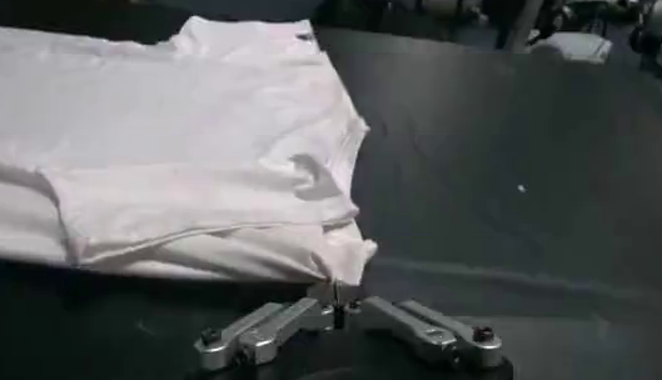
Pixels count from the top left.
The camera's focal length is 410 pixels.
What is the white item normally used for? Wearing as clothing
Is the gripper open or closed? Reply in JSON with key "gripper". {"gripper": "closed"}
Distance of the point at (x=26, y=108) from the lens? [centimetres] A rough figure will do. approx. 36 centimeters
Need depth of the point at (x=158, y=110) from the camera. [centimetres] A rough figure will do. approx. 38 centimeters
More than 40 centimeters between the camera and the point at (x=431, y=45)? yep
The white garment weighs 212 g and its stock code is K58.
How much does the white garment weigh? 212 g
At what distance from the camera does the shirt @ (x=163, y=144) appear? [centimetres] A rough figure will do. approx. 34 centimeters
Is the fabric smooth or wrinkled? Somewhat wrinkled
